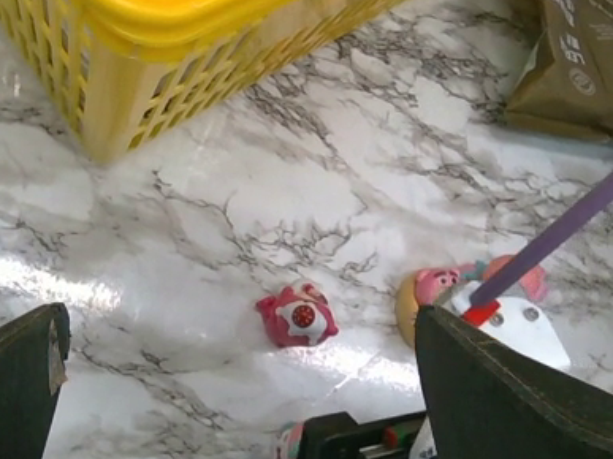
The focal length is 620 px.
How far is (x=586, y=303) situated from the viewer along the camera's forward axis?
534 millimetres

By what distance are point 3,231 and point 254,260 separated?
0.161 m

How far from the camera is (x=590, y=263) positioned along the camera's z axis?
21.50 inches

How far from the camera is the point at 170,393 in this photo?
384 mm

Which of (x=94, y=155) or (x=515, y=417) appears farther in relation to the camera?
(x=94, y=155)

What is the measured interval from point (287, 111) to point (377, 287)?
0.480 ft

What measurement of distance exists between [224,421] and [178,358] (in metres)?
0.050

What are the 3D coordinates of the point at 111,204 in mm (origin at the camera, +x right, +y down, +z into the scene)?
(-127, -16, 397)

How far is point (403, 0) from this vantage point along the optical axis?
504mm

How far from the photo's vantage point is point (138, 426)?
37.1 cm

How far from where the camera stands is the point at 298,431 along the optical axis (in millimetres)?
367

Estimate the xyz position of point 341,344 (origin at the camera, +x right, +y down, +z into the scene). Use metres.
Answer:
(0.024, 0.081, 0.437)

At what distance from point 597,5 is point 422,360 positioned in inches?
22.00

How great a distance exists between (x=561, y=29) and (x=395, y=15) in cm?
13.3

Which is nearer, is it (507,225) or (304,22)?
(304,22)

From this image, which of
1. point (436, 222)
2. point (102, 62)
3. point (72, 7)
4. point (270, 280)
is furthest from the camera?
point (436, 222)

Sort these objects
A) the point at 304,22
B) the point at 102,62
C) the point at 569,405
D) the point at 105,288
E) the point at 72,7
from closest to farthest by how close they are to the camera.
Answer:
1. the point at 569,405
2. the point at 72,7
3. the point at 102,62
4. the point at 304,22
5. the point at 105,288

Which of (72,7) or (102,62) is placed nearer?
(72,7)

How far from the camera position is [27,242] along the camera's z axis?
37.1 centimetres

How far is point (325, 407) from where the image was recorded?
422 mm

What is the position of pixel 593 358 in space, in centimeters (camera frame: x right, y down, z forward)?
(23.5, 10.7, 52.3)

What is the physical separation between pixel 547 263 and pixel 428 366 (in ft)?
1.395

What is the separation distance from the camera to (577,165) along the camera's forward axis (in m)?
0.568
